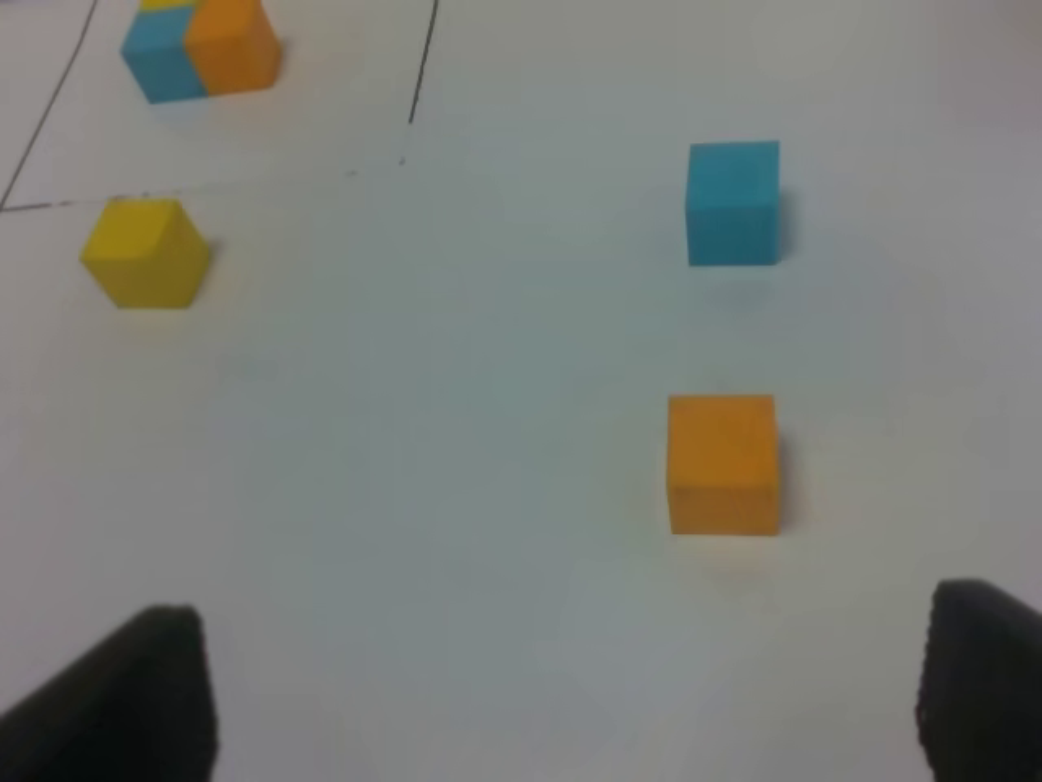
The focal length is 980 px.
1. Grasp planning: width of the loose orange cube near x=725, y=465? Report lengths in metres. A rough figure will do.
0.04 metres.
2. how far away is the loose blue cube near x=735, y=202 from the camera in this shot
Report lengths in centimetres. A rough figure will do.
43 centimetres.
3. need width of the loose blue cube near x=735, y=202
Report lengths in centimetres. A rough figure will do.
4 centimetres.
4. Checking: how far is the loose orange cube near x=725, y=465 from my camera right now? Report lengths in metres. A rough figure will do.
0.36 metres.
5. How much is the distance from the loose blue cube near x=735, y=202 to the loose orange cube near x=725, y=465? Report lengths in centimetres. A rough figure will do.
13 centimetres.
